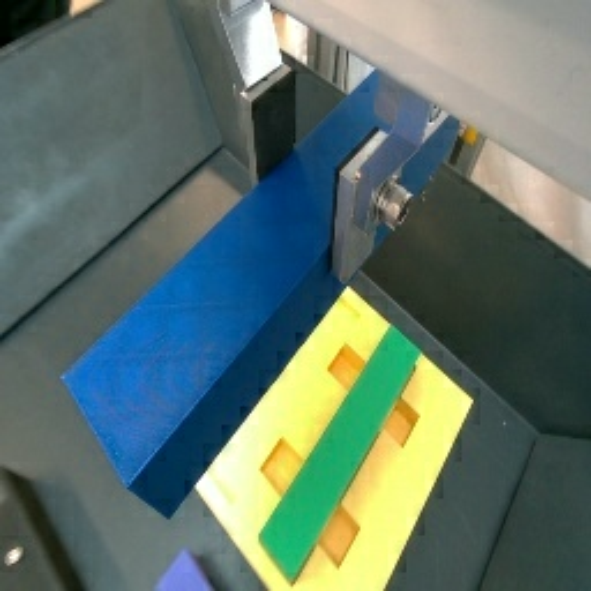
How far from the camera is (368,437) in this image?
0.323 meters

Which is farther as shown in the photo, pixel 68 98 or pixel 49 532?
pixel 68 98

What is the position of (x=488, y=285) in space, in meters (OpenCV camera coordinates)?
(0.201, -0.008, 0.361)

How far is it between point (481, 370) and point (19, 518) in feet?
1.604

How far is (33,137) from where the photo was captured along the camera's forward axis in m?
0.457

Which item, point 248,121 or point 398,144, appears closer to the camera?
point 398,144

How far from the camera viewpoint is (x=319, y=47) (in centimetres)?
64.0

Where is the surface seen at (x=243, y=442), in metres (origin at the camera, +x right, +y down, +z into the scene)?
(-0.045, 0.108, 0.354)

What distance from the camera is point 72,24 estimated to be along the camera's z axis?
477mm

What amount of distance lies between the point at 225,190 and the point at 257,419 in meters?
0.297

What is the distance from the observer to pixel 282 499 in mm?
301

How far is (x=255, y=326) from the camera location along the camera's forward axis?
4.82 inches

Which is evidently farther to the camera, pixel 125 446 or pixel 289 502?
pixel 289 502

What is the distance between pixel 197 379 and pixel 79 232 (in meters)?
0.459

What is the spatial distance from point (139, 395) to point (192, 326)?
24mm

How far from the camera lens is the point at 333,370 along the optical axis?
0.404 meters

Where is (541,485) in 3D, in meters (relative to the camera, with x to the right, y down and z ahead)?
(0.254, 0.144, 0.359)

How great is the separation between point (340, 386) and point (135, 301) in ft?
0.926

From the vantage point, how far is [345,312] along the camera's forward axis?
0.415 m

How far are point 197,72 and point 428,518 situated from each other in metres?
0.561

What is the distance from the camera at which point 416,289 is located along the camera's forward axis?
0.436 m

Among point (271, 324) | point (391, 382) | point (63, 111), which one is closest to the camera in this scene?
point (271, 324)

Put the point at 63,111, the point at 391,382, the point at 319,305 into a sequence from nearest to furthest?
the point at 319,305 < the point at 391,382 < the point at 63,111
